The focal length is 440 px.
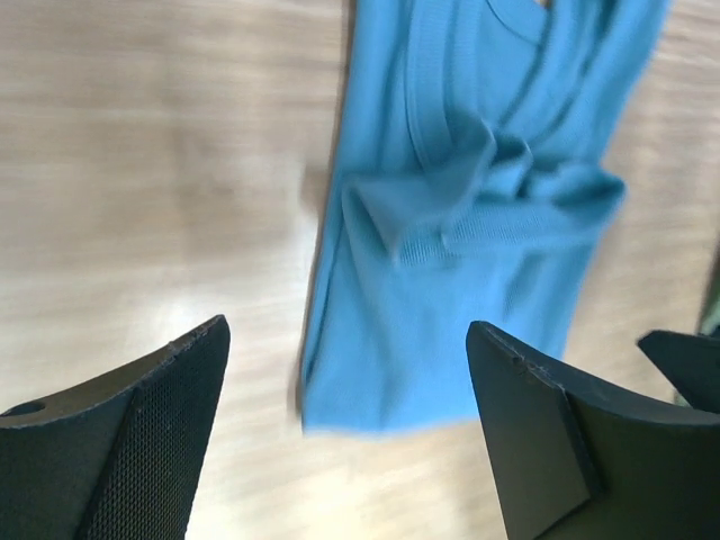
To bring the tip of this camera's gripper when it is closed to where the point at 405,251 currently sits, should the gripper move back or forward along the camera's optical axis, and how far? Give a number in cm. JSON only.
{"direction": "forward", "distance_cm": 3.6}

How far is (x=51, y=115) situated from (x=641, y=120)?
32.7cm

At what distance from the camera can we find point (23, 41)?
5.67 inches

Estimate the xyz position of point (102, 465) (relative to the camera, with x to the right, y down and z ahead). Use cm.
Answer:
(-4.3, 3.2, 7.3)

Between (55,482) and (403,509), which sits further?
(403,509)

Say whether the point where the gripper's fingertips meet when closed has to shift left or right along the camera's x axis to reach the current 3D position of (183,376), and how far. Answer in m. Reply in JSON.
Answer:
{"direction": "left", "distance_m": 0.040}

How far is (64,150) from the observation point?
0.517 ft

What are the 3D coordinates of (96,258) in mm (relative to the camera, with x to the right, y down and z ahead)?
(-104, -6, 172)

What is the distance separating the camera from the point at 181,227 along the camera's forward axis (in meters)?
0.183

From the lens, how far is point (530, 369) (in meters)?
0.098

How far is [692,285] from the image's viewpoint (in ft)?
1.243

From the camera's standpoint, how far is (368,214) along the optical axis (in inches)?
7.76

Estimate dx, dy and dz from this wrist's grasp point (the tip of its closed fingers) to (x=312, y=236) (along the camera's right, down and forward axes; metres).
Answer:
(-0.020, -0.035, 0.061)

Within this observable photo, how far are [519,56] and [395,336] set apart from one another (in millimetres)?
161

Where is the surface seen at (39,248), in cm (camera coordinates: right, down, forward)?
(-12.0, -0.9, 16.3)

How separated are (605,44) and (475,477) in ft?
0.972

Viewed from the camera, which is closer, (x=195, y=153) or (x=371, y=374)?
(x=195, y=153)

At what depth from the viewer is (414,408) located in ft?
0.708

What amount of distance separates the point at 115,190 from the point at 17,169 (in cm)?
3.1

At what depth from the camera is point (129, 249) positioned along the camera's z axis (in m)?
0.177

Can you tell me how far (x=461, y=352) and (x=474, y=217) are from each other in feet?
0.241

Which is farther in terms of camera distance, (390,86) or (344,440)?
(344,440)

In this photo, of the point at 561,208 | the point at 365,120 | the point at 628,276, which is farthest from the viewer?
the point at 628,276

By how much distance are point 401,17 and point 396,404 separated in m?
0.178

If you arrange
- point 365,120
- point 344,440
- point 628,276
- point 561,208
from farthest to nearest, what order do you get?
point 628,276, point 344,440, point 561,208, point 365,120

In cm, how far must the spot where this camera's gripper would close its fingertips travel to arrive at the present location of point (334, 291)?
6.8

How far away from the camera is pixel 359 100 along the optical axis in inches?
7.74
